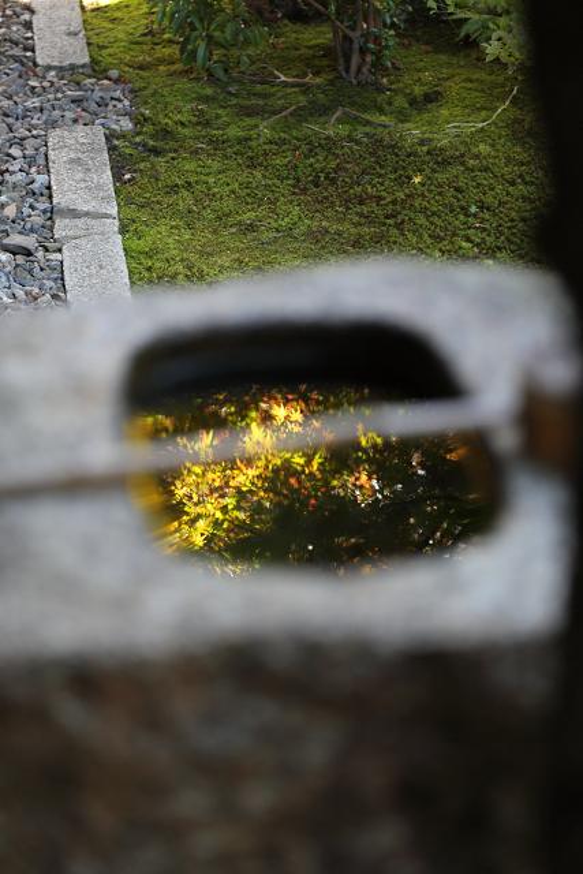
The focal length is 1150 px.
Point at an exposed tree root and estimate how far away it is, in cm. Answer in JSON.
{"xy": [463, 124], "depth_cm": 443.6}
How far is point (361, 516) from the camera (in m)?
2.492
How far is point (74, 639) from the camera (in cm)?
206.2
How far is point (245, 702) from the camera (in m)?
2.071
